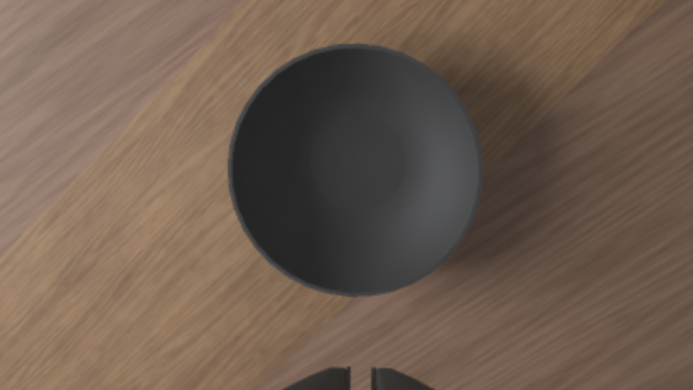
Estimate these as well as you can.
Input: Horizontal alignment with the surface at [108, 335] requires moving which way, left or right?
1) right
2) left
Output: 2)
Input: Horizontal alignment with the surface at [134, 286] requires moving which way, left or right?
1) left
2) right
Output: 1)
Input: How far does the TCP still need to travel forward to reach the level of the bowl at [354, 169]?
1) 7.1 inches
2) 24.0 inches
3) 13.1 inches
4) 3.9 inches
Output: 3)
Input: how much to nudge the hand left or right for the bowl
Output: Left: 0.3 inches
Input: If I'm looking through this camera, how far away is the surface at [108, 335]?
1) 50.7 inches
2) 13.7 inches
3) 21.2 inches
4) 32.7 inches
Output: 3)
Input: would 20 inches of forward travel leave the gripper short of the surface at [134, 286]
1) Yes
2) No
Output: 2)
